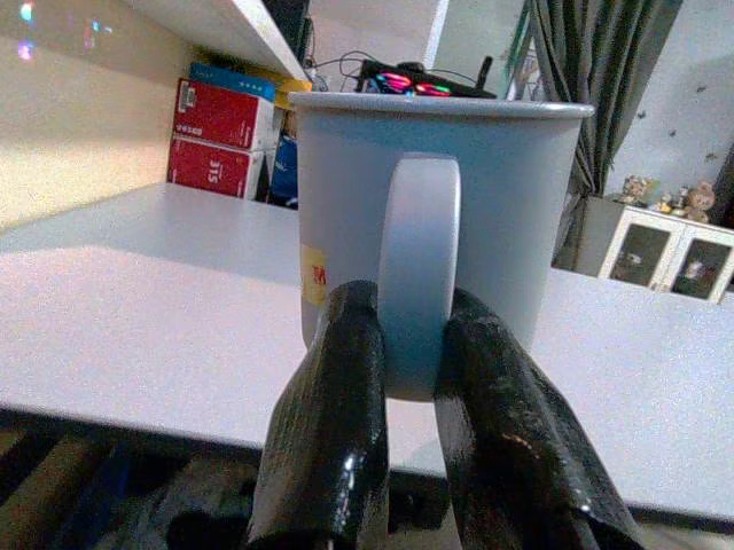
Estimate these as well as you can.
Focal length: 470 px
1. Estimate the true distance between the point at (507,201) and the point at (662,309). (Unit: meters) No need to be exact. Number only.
0.89
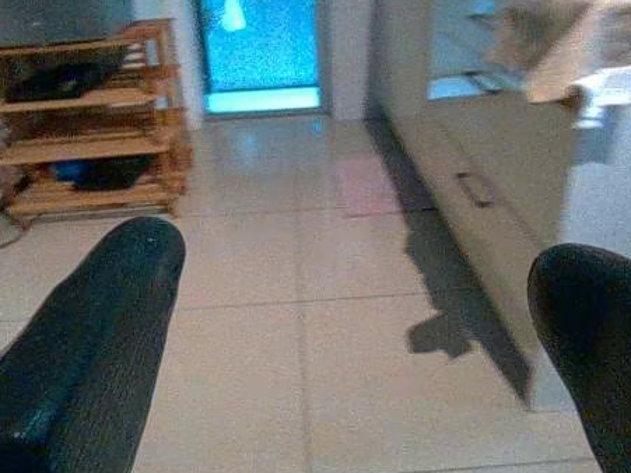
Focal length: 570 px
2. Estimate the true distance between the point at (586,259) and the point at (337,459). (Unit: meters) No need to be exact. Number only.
1.02
